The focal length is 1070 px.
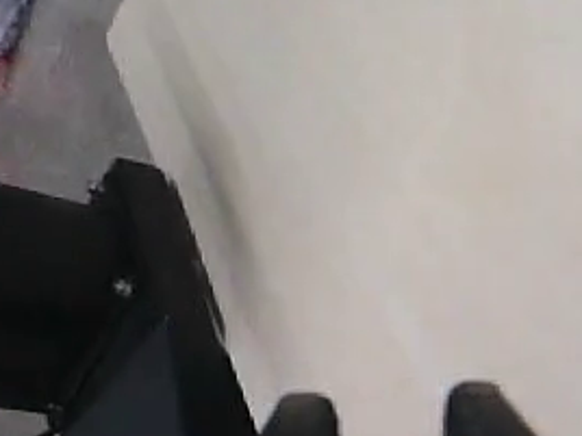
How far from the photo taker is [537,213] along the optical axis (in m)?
0.314

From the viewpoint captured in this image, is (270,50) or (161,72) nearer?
(270,50)

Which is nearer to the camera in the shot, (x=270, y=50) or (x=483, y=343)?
(x=483, y=343)

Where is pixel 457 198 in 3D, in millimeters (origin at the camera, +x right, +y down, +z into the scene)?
(54, -6, 345)

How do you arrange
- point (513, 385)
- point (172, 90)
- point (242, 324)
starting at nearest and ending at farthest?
1. point (513, 385)
2. point (242, 324)
3. point (172, 90)

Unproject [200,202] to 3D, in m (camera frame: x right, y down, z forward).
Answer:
(-0.041, -0.007, 0.487)

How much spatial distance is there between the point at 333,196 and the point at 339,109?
0.119 feet

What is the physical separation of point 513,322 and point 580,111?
0.065m

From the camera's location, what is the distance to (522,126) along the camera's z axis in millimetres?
328

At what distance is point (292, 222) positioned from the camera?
421mm

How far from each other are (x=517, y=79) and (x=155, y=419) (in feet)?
0.660

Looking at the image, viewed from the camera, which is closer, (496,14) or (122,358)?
(496,14)

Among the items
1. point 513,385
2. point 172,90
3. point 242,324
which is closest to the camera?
point 513,385

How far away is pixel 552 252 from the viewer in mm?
305

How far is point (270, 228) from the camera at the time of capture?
433 mm

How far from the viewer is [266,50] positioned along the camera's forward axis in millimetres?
474

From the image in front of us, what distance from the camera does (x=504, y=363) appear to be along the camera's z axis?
311 mm

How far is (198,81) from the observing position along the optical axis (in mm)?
518

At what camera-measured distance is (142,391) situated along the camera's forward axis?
44.4 cm

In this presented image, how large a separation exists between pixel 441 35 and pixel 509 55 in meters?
0.038

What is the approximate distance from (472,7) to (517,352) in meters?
0.124

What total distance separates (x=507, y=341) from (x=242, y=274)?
0.155 meters

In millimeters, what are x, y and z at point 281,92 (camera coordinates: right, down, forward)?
(-4, -53, 452)
